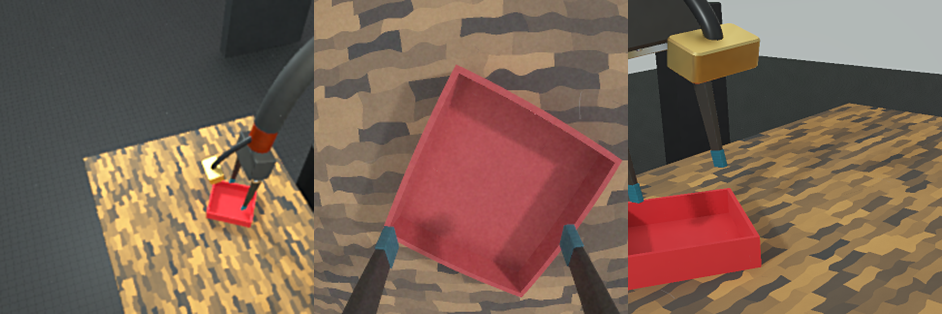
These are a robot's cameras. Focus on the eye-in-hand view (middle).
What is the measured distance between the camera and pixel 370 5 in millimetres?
152

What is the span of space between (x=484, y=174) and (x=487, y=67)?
0.230 feet

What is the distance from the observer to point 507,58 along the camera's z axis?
15.3cm

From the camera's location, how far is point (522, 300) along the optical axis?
197 mm

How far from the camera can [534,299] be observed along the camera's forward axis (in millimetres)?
196

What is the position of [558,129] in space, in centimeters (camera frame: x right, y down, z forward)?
(5.6, -1.8, 15.7)

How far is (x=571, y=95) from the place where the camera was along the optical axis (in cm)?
15.4

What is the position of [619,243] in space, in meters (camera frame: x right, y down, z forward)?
(0.121, 0.070, 0.175)

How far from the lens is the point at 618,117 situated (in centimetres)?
15.3

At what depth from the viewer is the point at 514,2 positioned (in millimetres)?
143

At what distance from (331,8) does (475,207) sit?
0.189m

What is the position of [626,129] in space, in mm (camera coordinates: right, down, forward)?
(108, -20, 154)

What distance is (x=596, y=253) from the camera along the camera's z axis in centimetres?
17.9

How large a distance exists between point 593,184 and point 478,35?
0.119 metres

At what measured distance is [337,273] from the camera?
0.214 metres
